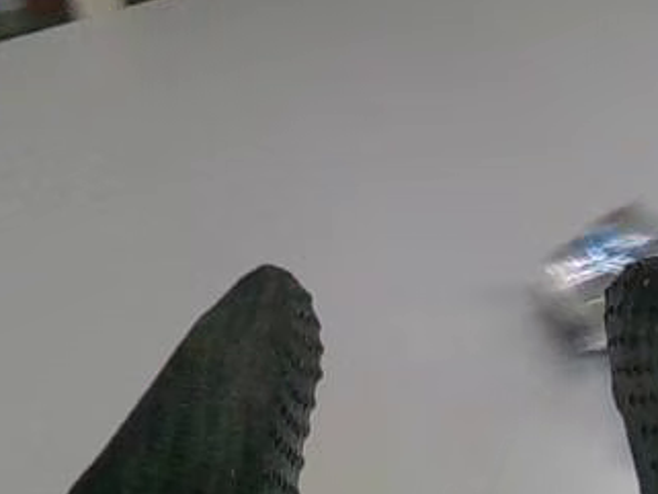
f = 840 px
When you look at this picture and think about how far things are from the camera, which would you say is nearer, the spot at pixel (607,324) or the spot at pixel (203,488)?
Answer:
the spot at pixel (203,488)
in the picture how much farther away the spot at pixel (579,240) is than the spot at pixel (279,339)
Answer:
approx. 17.0 centimeters
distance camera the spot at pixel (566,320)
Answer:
approx. 24.7 centimeters
